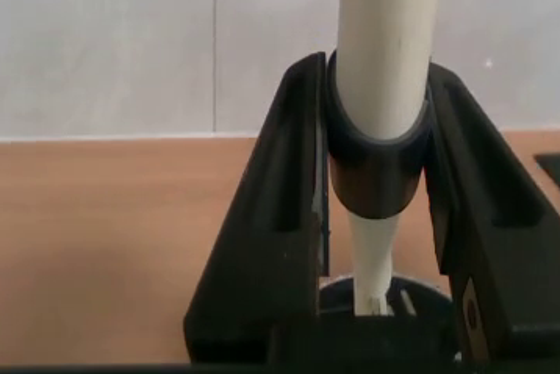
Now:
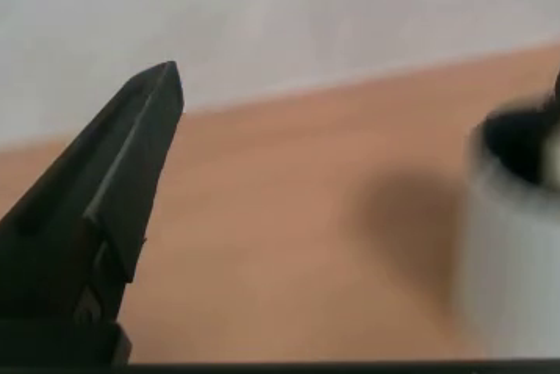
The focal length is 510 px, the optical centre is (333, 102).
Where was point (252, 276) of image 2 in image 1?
out of view
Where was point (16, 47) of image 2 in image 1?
out of view
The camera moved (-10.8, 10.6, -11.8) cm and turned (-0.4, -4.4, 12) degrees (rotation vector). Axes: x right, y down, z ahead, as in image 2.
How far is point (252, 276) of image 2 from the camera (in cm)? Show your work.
In image 1: out of view, so can't triangulate
Depth by eye: about 55.1 cm
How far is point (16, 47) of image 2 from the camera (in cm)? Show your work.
In image 1: out of view, so can't triangulate
Depth by eye: about 78.7 cm
